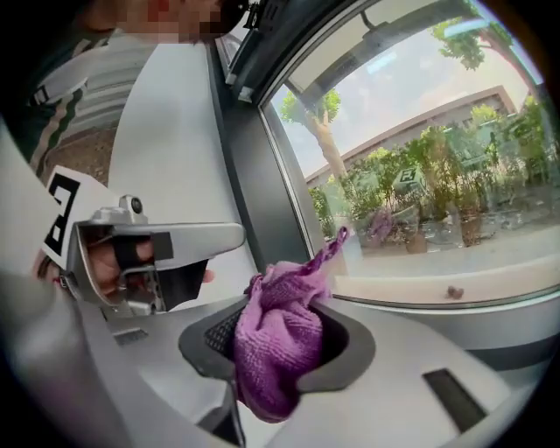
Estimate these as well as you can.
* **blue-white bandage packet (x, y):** Not found.
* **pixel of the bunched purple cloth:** <278, 339>
